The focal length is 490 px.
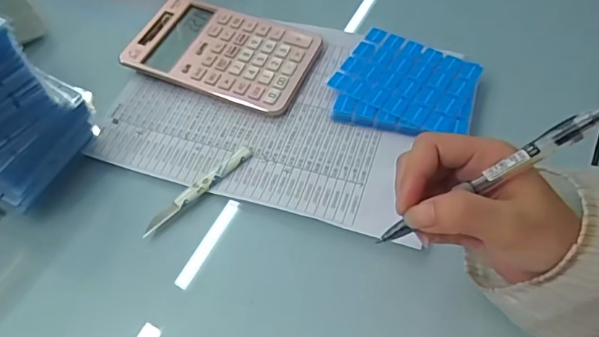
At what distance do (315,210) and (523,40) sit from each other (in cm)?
41.9

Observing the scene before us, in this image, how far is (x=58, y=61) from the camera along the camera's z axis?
2.424 feet

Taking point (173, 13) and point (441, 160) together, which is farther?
point (173, 13)

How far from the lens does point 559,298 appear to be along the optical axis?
286 millimetres

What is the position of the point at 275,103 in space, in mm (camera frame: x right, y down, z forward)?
(-22, -58, 437)

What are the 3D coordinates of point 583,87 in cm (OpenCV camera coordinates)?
(38.8, -11.2, 69.4)

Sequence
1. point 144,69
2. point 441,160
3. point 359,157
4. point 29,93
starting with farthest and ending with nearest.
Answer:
point 144,69, point 359,157, point 29,93, point 441,160

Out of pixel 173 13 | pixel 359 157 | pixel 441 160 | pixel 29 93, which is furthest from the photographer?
pixel 173 13

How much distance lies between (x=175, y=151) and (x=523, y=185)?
0.277m

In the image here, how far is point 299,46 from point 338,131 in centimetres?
10.1

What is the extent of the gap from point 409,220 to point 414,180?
23 mm

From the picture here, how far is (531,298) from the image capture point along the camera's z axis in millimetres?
293

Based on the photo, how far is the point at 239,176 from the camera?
406 mm

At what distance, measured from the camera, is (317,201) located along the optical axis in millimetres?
391

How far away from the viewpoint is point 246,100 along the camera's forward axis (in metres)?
0.437

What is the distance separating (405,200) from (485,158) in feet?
0.166

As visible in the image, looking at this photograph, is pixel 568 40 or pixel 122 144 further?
pixel 568 40

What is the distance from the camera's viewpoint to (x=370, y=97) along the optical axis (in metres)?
0.434

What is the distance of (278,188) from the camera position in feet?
1.311

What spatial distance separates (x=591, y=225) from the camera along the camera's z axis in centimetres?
26.3

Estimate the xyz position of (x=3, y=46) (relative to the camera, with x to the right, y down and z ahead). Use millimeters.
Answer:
(-200, -83, 322)

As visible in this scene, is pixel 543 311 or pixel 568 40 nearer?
pixel 543 311

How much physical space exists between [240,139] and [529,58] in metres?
0.437
